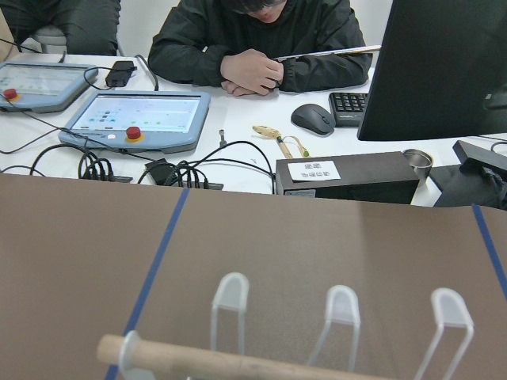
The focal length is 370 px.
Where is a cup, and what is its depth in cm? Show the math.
Position in the image: (420, 160)
Endpoints: (413, 149), (428, 175)
Size in the image = √((428 - 413)² + (175 - 149)²) = 30 px
Actual size ≈ 5.8 cm
Depth = focal length × actual size / size in the image = 370 × 5.8 / 30 = 71.5 cm
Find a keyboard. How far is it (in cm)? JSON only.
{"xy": [347, 104], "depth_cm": 87.8}
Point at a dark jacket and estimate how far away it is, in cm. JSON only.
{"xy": [201, 32], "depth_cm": 101.2}
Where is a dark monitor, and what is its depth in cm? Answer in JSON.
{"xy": [439, 83], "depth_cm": 49.9}
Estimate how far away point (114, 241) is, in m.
0.46
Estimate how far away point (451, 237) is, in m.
0.46
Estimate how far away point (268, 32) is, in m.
1.03
